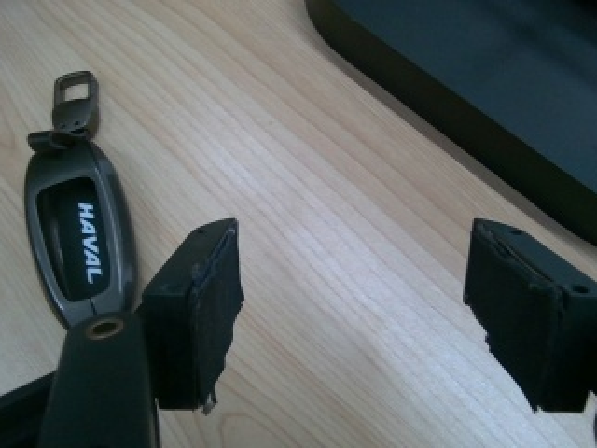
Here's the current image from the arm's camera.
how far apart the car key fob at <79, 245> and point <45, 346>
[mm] 44 mm
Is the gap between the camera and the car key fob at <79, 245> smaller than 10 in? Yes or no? yes
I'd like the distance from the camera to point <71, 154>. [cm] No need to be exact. 19 cm
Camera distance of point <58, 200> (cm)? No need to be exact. 18 cm
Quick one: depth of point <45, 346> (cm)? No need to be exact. 17 cm
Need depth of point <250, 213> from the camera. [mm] 194 mm
